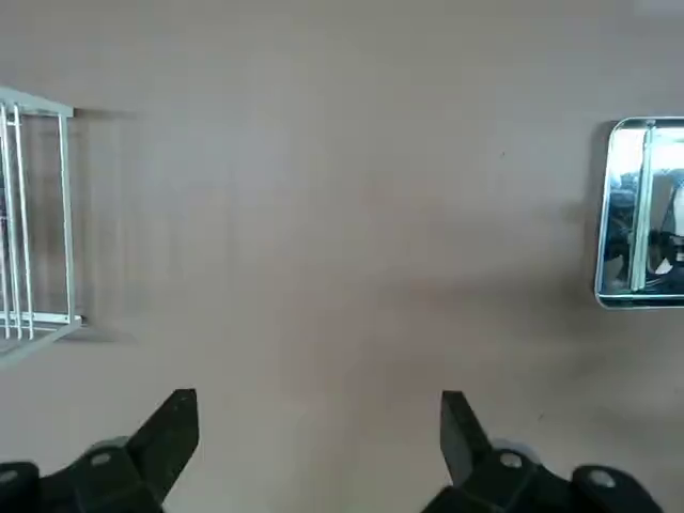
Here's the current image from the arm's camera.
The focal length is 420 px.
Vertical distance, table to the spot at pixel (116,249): 0.0cm
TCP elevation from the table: 44.6cm
